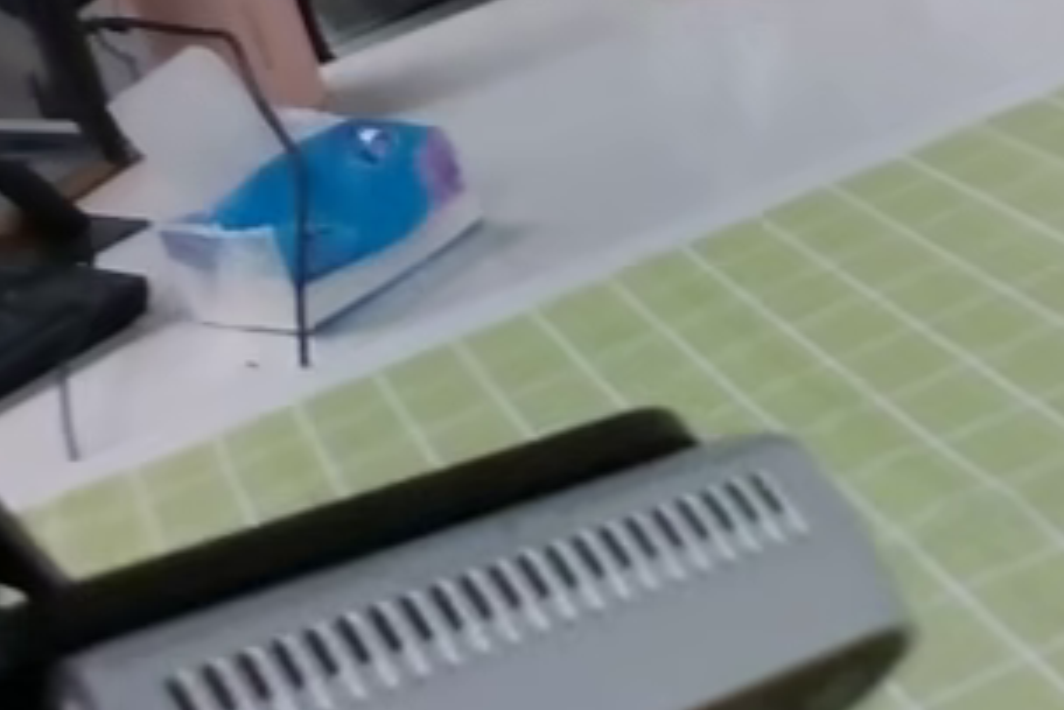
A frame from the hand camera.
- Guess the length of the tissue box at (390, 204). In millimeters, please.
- 167 mm
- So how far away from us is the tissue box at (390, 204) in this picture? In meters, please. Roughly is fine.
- 1.13 m
